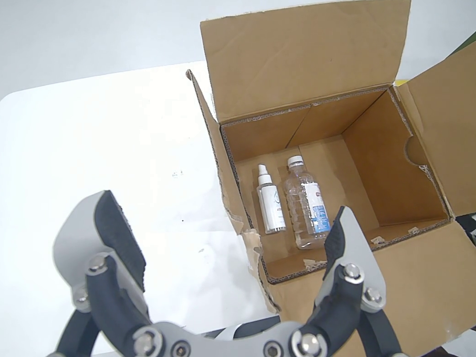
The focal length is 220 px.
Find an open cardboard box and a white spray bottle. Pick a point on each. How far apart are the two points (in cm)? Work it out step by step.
Open cardboard box: pixel (423, 283), depth ~ 25.6 cm
White spray bottle: pixel (271, 201), depth ~ 41.6 cm
Difference across the image ~ 18.9 cm
Depth difference = 41.6 - 25.6 = 16.0 cm
Distance = sqrt(difference across the image**2 + depth difference**2) = sqrt(18.9**2 + 16.0**2) = 24.8 cm
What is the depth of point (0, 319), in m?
0.382
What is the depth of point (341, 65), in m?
0.308
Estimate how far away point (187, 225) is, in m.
0.442
